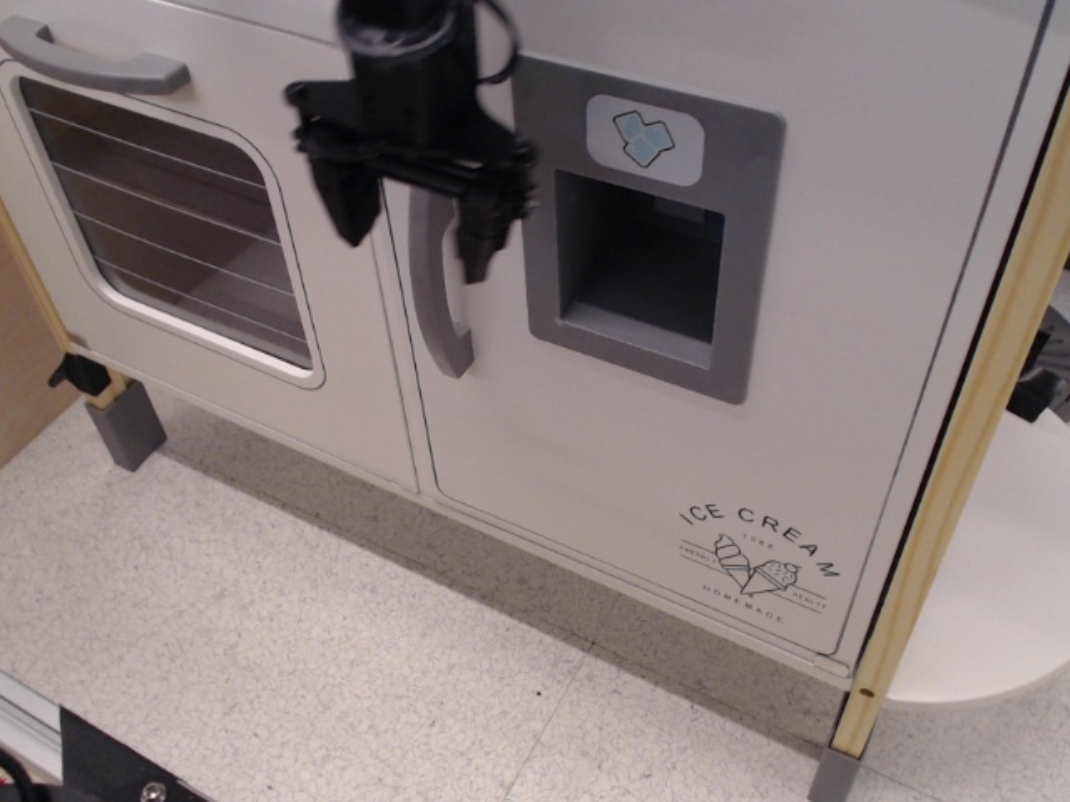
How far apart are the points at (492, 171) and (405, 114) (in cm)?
4.0
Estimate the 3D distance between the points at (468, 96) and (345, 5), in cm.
6.9
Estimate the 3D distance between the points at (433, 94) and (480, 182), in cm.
3.9
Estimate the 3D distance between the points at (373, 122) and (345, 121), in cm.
1.6
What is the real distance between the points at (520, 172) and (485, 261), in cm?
4.8
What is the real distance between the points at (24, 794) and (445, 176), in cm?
24.8
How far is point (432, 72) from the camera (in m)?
0.352
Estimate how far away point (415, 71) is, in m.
0.344
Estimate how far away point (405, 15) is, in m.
0.327
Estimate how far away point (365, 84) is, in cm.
35.8
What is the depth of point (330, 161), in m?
0.395
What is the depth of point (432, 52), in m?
0.338
